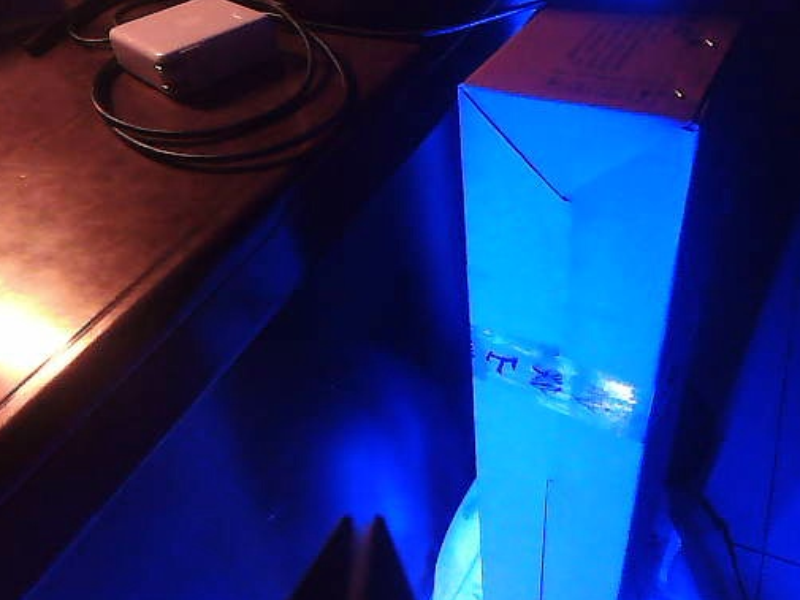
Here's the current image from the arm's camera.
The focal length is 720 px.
**After a 15 centimeters push forward along its pointing axis, is the end effector still shy of the blue-lit carton at [588, 315]? Reply YES or NO.**
YES

**Work out how far left or right the blue-lit carton at [588, 315] is from the claw. (in centimetres)**
Should be 9.0 centimeters right.

